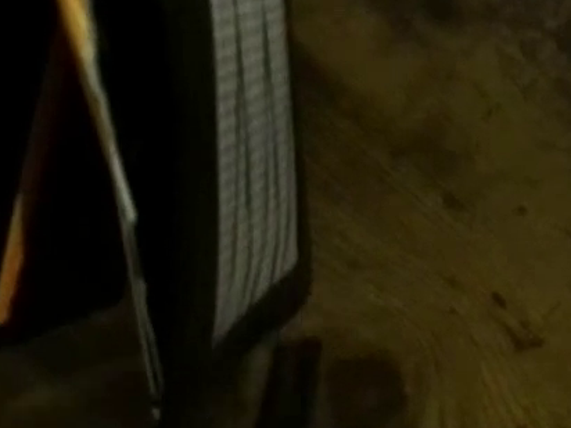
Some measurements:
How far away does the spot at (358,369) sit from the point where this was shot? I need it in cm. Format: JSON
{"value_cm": 28.7}
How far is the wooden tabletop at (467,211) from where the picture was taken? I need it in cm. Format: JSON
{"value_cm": 27.5}
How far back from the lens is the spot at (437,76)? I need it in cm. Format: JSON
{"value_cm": 26.5}
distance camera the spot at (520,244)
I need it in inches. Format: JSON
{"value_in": 11.0}
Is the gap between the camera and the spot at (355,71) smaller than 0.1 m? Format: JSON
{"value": false}
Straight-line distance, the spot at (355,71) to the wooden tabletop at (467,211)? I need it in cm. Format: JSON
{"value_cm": 4.9}
